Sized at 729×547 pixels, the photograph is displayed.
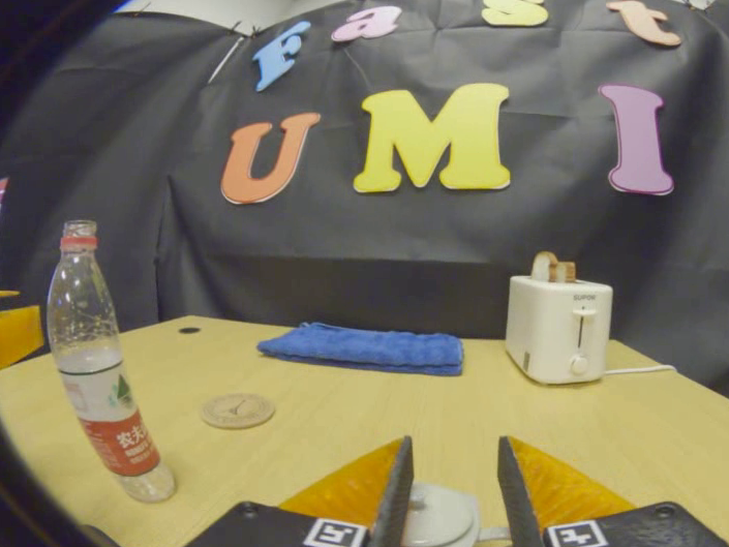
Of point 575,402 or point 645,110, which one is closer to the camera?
point 575,402

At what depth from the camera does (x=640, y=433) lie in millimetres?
233

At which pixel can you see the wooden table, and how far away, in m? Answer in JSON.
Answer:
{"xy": [674, 443], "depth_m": 0.191}

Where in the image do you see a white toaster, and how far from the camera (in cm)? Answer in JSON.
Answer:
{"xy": [558, 329], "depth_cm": 42.8}

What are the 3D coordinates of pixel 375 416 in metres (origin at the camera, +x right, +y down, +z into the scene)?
(0.007, 0.182, 0.359)

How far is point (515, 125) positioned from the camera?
64.6 centimetres

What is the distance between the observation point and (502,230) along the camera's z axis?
0.670 meters

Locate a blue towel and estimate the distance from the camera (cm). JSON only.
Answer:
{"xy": [364, 347], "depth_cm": 56.6}

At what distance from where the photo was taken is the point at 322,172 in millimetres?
835

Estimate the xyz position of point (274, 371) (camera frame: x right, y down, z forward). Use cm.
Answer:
(-15.0, 16.9, 51.2)

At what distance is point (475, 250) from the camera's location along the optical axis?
0.694 m

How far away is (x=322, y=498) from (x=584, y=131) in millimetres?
814

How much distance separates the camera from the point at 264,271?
0.886 metres

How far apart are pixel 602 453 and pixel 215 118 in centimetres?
124.1

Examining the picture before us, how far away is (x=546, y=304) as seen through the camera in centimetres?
44.1

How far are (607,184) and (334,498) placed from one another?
30.26 inches

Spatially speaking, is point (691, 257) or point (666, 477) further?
point (691, 257)

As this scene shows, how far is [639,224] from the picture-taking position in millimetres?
551

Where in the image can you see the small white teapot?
(438,530)

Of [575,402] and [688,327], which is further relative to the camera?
[688,327]

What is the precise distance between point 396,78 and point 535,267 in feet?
2.156
